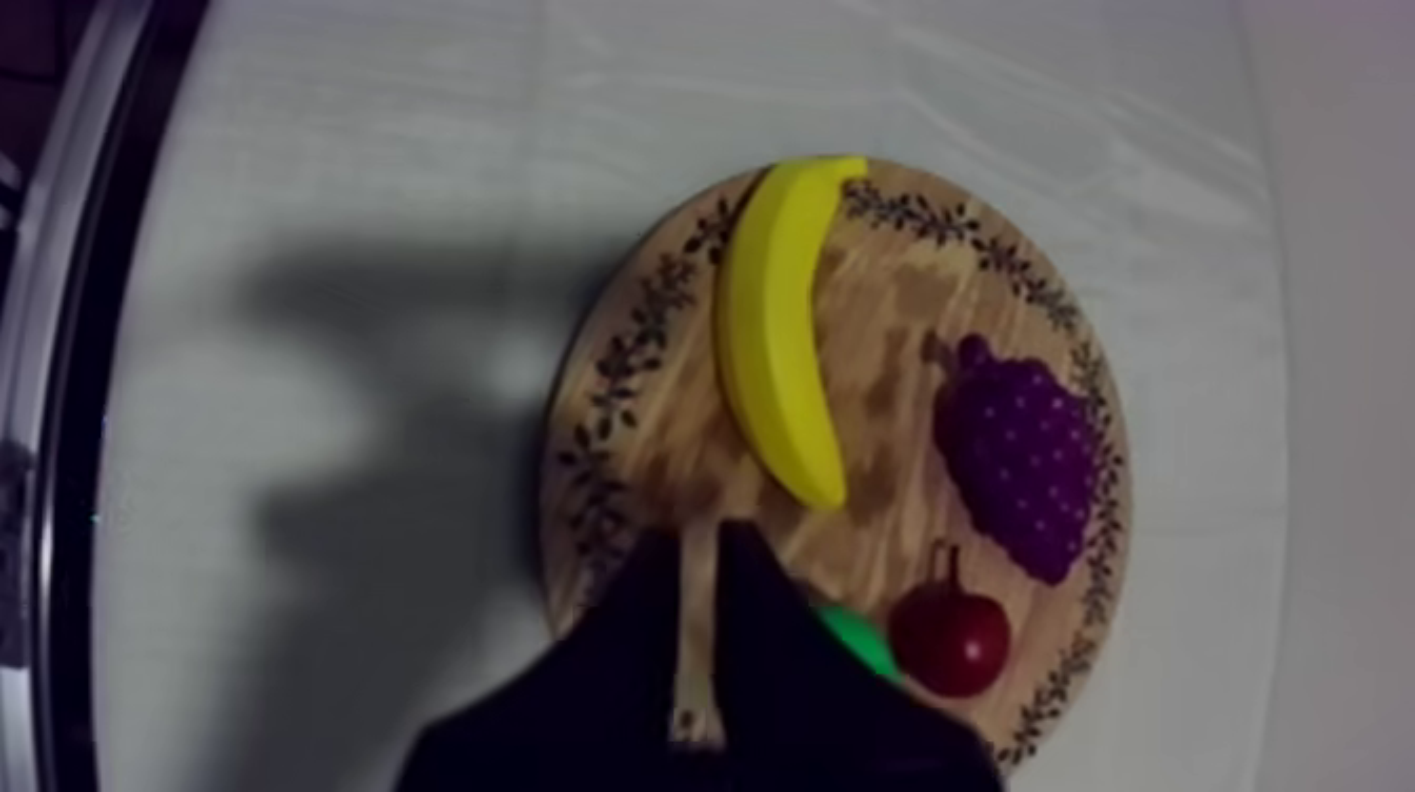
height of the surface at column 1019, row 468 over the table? 4 cm.
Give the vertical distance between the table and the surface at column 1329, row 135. 6 cm.
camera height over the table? 30 cm.
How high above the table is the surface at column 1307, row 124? 4 cm.
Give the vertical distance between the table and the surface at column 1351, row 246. 6 cm.
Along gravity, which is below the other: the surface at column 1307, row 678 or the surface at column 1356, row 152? The surface at column 1307, row 678.
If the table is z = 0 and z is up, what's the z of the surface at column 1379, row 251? 8 cm.
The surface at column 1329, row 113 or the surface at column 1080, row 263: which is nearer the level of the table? The surface at column 1080, row 263.
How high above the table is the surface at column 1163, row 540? 0 cm.
